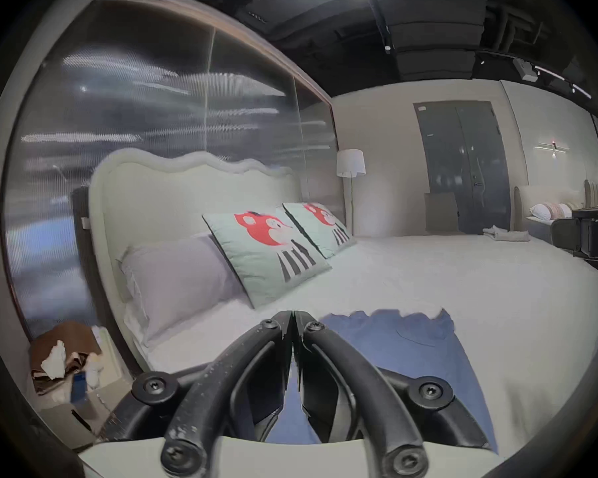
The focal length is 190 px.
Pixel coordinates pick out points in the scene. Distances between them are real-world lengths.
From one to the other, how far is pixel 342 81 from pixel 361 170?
2000mm

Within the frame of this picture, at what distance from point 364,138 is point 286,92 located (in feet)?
5.021

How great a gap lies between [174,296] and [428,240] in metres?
1.344

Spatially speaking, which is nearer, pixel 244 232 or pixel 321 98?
pixel 244 232

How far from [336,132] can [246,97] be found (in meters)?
2.066

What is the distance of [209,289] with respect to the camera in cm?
54.2

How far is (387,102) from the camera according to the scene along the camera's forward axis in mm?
2289

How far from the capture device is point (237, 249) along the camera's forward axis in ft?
1.954

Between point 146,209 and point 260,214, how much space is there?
1.690 ft

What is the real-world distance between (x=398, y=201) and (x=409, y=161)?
2.101 feet

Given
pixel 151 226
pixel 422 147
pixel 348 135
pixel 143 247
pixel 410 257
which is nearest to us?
pixel 143 247

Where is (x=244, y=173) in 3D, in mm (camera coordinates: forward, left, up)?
(1145, 352, 423)

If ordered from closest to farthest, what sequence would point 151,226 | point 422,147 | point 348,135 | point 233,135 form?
1. point 151,226
2. point 233,135
3. point 422,147
4. point 348,135

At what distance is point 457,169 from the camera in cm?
199.2

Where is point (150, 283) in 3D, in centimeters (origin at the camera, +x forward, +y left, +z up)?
(41.9, 42.0, -13.0)

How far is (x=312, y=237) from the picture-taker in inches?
40.30

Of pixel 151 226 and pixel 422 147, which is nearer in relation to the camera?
pixel 151 226

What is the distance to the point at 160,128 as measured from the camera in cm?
66.5

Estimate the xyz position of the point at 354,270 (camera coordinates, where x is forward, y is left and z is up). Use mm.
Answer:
(752, -228, -132)

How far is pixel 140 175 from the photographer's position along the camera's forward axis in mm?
602

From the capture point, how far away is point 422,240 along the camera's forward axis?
107.9 cm

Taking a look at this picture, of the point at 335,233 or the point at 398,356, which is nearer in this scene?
the point at 398,356

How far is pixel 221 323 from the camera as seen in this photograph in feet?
1.466
